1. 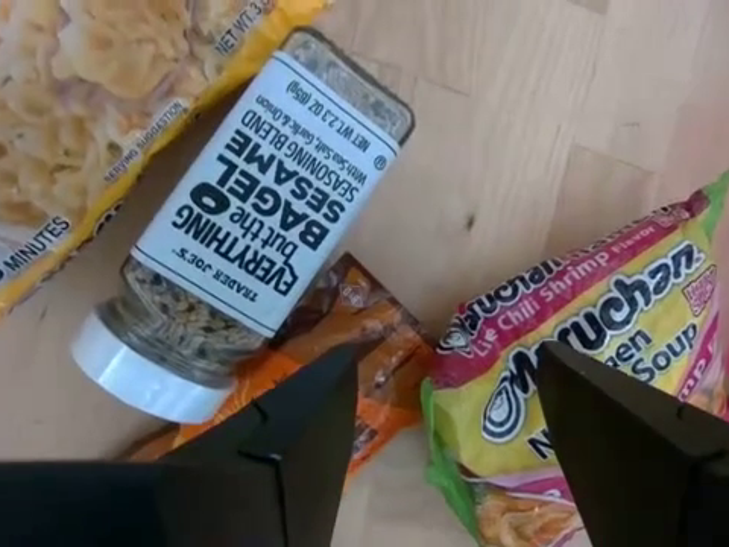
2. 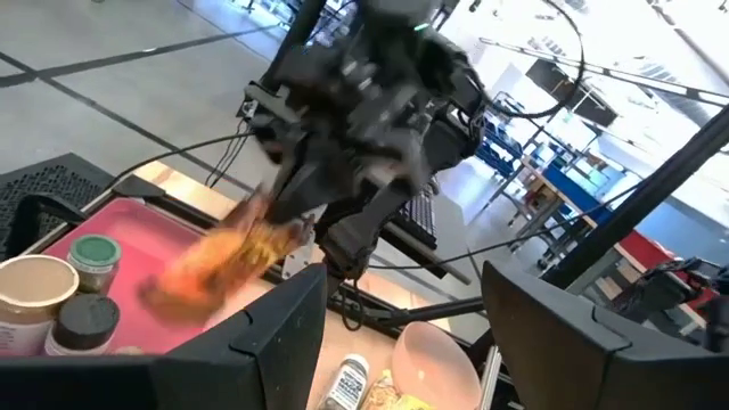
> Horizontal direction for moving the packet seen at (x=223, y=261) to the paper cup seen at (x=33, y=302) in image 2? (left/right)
Left.
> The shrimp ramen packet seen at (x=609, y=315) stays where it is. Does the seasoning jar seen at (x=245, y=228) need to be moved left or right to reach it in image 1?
Right.
